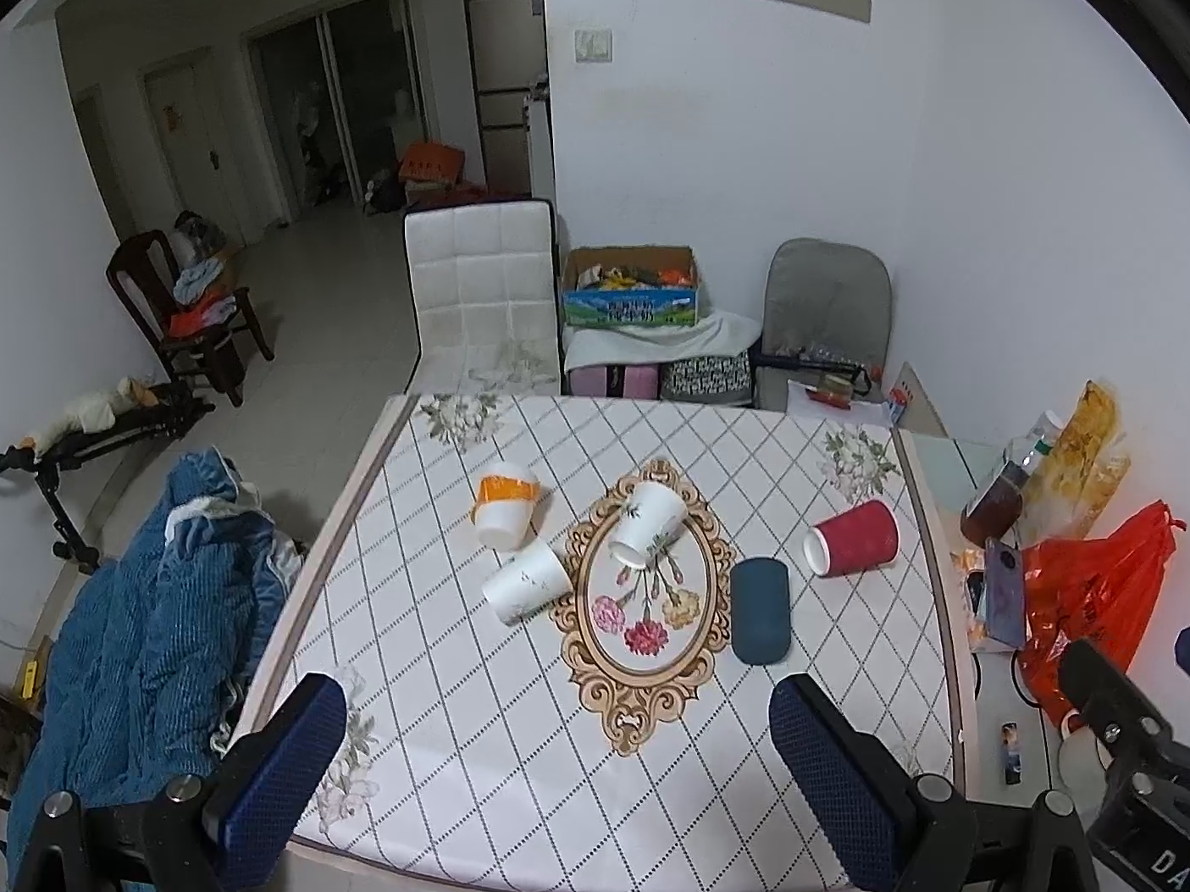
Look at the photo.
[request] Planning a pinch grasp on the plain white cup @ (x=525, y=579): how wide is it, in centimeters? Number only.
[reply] 6.3
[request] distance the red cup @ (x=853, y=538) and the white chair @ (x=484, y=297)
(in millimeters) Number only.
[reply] 1111
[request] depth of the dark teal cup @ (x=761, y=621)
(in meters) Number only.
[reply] 0.499
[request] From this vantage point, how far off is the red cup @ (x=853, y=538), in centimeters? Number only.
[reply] 53.8
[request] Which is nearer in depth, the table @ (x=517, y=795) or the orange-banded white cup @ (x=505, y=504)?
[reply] table
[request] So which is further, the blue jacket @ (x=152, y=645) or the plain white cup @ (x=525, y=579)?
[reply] blue jacket
